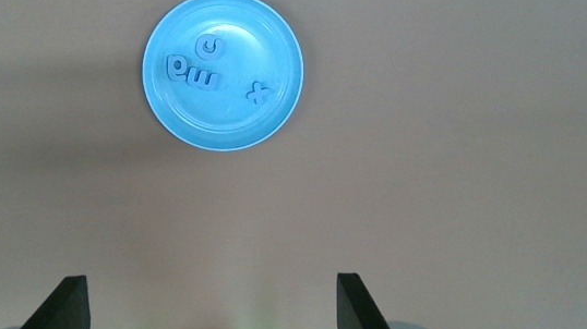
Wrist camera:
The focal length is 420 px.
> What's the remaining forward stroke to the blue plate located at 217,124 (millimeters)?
I'd say 394 mm.
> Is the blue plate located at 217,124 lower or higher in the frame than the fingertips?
The blue plate located at 217,124 is higher in the frame.
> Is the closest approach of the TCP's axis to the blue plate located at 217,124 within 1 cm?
nope
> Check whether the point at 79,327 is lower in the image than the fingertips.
Yep.
